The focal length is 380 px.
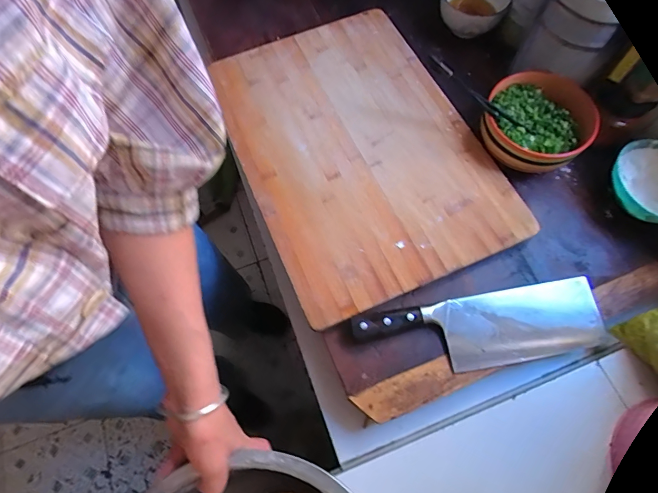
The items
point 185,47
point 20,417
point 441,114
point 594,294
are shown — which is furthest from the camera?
point 441,114

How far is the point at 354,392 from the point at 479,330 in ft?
0.586

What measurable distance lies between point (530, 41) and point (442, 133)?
0.715 feet

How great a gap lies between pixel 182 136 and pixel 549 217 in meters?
0.520

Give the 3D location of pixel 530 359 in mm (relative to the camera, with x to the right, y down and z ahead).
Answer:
(256, 144, 480)

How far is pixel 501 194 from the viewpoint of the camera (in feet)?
1.785

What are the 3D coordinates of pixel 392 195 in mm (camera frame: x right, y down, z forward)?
(93, -74, 547)

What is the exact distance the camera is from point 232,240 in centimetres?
135.3

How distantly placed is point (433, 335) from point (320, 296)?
15.4cm

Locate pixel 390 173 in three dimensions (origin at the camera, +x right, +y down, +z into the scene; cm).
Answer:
(9.2, -11.0, 56.6)

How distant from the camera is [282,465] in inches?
13.82

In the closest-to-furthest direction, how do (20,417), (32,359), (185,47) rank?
(32,359), (185,47), (20,417)

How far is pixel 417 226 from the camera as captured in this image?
52.4cm

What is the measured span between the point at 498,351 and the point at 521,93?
38.0cm

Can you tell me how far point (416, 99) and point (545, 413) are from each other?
48.7 cm

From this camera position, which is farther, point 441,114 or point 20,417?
point 441,114

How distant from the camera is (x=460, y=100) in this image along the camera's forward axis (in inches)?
22.73

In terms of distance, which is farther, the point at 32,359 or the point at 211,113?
the point at 211,113

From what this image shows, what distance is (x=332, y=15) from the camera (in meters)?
0.737

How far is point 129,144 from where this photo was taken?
0.842 feet

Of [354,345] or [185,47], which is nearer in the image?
[185,47]

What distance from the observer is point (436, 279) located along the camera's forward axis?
50.2 cm

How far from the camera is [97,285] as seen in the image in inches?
10.11
